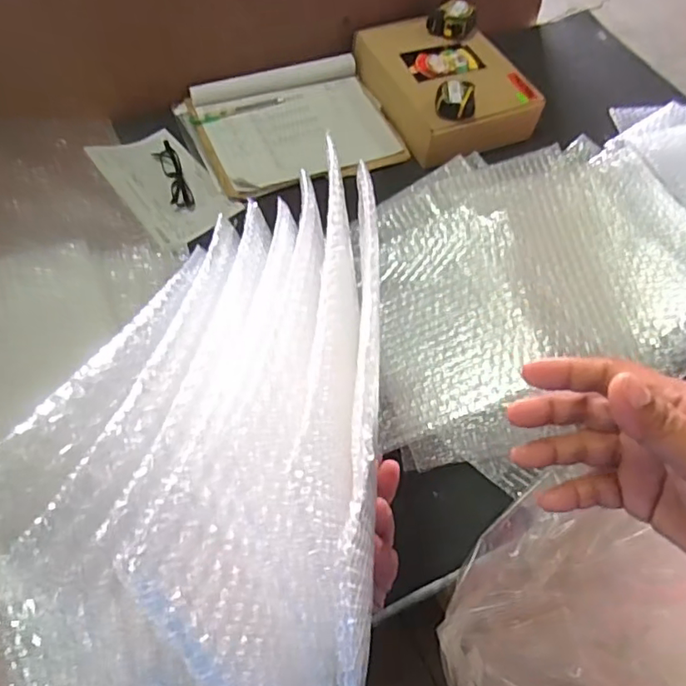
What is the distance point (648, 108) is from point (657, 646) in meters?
0.849

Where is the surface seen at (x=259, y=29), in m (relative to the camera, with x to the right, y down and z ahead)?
(-0.139, -0.519, 0.951)

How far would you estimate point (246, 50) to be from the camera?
96.0cm

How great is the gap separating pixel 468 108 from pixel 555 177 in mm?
182

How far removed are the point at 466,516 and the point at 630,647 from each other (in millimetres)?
228

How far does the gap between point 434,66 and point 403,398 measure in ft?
1.887

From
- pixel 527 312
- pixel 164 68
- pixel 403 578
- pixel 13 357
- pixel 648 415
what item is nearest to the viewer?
pixel 648 415

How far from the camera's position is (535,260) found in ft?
2.314

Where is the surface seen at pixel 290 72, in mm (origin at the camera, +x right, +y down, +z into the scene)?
(-87, -454, 962)

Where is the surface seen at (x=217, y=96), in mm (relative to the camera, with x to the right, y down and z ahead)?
(-202, -398, 925)

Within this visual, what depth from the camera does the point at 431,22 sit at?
3.086 feet

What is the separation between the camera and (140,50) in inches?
34.82

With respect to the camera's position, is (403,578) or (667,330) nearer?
(403,578)

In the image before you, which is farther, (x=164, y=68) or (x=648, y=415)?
(x=164, y=68)

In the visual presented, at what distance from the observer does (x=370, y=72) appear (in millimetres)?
942

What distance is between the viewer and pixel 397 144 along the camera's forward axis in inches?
35.86

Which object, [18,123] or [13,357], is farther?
[18,123]

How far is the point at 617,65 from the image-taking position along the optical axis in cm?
106.8

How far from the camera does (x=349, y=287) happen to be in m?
0.317

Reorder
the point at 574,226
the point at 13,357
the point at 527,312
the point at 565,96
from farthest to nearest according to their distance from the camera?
the point at 565,96 > the point at 574,226 > the point at 527,312 > the point at 13,357

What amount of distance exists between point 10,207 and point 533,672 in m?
0.789

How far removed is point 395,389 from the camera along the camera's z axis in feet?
2.189

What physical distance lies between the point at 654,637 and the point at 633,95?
88.1 centimetres
